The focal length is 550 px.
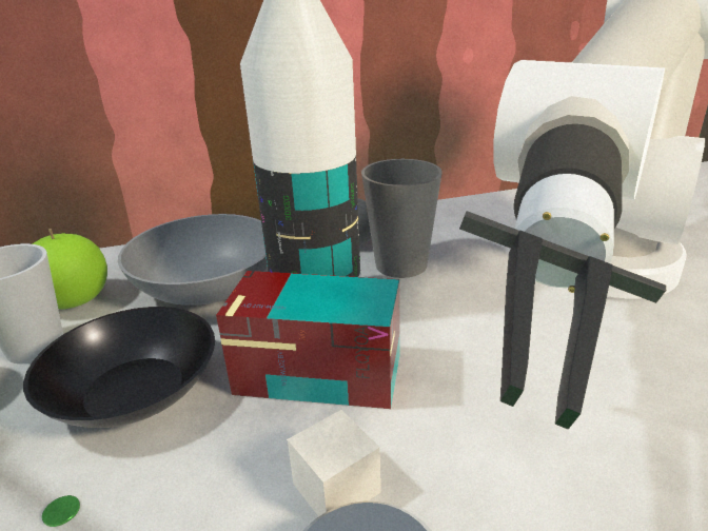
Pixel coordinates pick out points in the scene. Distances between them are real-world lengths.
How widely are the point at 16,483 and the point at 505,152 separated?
1.414 feet

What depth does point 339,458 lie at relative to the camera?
12.90 inches

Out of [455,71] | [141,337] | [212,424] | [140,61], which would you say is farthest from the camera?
[455,71]

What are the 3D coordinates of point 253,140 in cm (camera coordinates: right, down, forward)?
(-8.1, -10.1, 44.5)

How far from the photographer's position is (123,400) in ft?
1.43

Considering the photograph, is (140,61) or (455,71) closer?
(140,61)

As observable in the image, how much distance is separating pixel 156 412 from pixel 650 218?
456 mm

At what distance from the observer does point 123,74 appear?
79.4 cm

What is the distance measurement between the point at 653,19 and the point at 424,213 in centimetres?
26.5

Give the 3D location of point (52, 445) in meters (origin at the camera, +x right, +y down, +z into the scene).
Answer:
(-0.218, 0.130, 0.404)

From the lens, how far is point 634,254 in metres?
0.54

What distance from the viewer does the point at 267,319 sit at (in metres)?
0.40

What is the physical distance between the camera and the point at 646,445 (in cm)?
37.6

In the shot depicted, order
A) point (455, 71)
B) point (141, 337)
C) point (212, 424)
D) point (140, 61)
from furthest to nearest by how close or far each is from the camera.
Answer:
1. point (455, 71)
2. point (140, 61)
3. point (141, 337)
4. point (212, 424)

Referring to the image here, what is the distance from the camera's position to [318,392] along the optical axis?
42.2 centimetres

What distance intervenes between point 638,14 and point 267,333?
425mm

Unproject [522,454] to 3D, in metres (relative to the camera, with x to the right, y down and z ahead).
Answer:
(0.116, 0.131, 0.375)

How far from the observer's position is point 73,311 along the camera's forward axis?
560mm

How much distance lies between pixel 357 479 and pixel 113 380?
0.780 feet

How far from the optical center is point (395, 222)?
1.809ft

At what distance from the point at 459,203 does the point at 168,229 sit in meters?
0.39

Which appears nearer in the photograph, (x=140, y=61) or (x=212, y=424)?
(x=212, y=424)
